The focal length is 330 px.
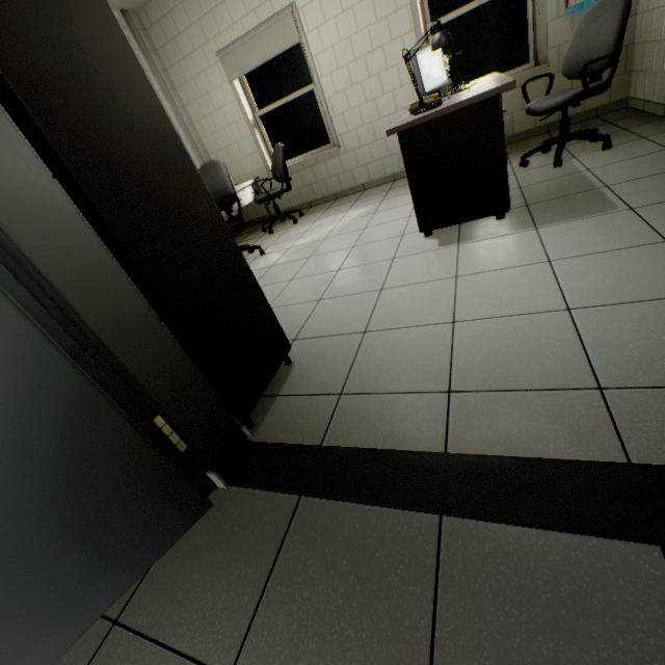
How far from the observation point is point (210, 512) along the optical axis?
4.30 ft

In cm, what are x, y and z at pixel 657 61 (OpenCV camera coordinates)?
(311, -260, 319)

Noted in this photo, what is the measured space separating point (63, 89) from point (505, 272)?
2.10 meters

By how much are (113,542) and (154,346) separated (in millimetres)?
643

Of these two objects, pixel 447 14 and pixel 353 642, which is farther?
pixel 447 14

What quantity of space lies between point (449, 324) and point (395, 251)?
1.25m

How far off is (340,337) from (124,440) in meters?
1.25

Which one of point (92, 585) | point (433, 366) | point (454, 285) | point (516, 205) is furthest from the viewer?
point (516, 205)

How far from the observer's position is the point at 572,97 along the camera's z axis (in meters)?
2.79

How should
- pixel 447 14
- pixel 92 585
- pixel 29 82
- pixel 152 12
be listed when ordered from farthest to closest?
1. pixel 152 12
2. pixel 447 14
3. pixel 92 585
4. pixel 29 82

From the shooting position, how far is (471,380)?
1386mm

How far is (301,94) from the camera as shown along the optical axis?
493 centimetres

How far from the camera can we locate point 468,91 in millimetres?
2551

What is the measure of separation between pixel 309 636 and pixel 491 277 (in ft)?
6.09

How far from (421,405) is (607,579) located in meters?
0.71

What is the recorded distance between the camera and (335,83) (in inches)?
183

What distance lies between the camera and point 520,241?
7.22 feet

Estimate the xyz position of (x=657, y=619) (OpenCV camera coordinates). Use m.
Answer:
(0.68, 0.60, 0.69)

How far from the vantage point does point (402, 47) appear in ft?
13.7

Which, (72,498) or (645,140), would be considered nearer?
(72,498)

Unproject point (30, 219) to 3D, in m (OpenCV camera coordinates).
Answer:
(-0.80, -0.30, 0.88)

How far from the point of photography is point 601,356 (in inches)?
49.5

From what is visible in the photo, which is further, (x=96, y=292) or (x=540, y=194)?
(x=540, y=194)
